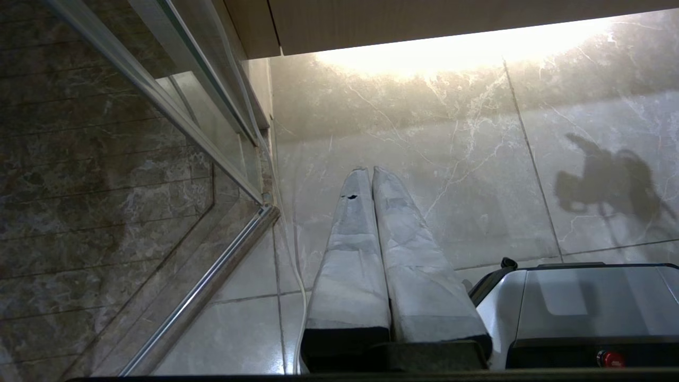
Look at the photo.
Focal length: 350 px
pixel x=327, y=19 vs pixel x=208, y=141 nearer	pixel x=208, y=141
distance from camera to pixel x=356, y=15	53.5 centimeters
3D dist pixel x=327, y=19 to pixel x=479, y=65	46.3 centimeters
pixel x=340, y=69 distance from viewpoint	82.5 centimeters
pixel x=479, y=65 depth (from camera)	82.1 centimeters
3D dist pixel x=340, y=69 to pixel x=356, y=15	29.2 centimeters
camera depth of pixel x=221, y=214	69.9 centimeters
